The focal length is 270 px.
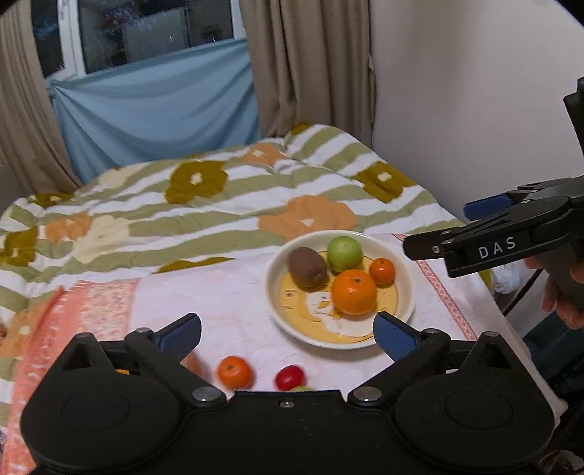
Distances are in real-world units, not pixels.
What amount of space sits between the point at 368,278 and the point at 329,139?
92.2 centimetres

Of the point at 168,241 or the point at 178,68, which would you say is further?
the point at 178,68

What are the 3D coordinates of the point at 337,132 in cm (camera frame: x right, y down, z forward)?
(21.5, -52.9, 108.3)

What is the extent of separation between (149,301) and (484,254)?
0.40 m

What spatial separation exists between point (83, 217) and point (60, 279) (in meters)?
0.29

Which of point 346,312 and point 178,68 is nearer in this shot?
point 346,312

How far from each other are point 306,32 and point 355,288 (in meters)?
1.20

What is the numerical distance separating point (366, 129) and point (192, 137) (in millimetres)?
967

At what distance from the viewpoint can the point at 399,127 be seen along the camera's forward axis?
114.0 centimetres

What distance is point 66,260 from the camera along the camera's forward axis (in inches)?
28.30

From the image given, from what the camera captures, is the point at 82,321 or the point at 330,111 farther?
the point at 330,111

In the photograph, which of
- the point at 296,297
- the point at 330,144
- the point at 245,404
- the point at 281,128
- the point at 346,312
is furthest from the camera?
the point at 281,128

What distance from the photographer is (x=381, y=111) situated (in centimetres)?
122.6

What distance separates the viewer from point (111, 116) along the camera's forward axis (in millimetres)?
1111

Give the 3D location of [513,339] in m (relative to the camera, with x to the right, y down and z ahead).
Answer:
(0.272, 0.103, 0.231)

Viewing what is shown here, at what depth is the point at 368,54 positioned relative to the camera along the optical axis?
42.08 inches

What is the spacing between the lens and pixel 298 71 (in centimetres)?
101.0

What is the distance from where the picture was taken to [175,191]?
36.47 inches

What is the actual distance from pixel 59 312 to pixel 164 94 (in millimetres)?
1275

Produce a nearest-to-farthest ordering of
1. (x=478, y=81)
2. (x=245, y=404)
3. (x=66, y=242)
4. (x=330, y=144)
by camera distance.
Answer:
(x=245, y=404) → (x=478, y=81) → (x=66, y=242) → (x=330, y=144)

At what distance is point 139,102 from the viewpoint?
1.13 meters

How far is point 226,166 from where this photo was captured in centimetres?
94.3

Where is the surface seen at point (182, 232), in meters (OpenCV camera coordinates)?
(-0.319, -0.065, 0.782)
